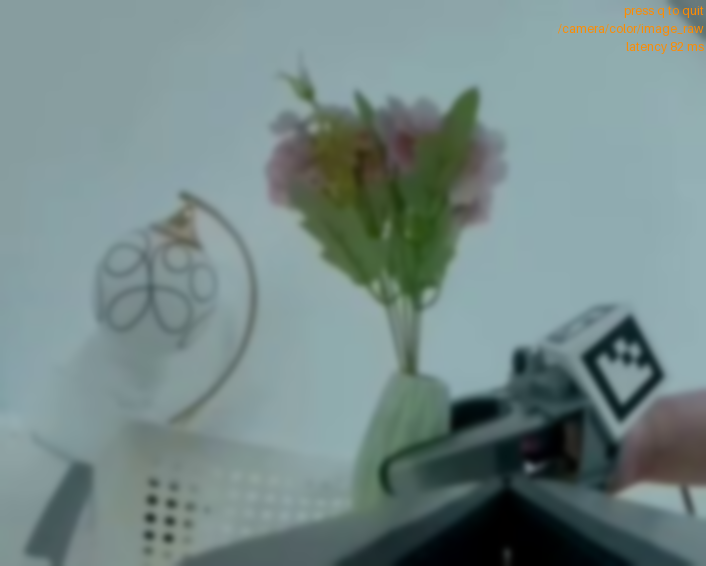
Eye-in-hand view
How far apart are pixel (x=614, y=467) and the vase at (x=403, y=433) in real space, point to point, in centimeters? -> ~13.4 cm.
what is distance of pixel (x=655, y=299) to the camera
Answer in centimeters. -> ~54.8 cm.
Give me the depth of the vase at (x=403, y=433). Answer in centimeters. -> ~19.2 cm.
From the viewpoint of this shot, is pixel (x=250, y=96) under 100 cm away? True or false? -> True.
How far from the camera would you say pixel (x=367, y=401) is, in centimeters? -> ~50.1 cm.
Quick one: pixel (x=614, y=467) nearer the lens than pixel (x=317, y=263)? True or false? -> True.
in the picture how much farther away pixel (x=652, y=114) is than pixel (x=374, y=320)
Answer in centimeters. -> ~9.0 cm.
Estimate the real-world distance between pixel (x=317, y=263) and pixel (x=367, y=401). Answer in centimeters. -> ~21.4 cm.
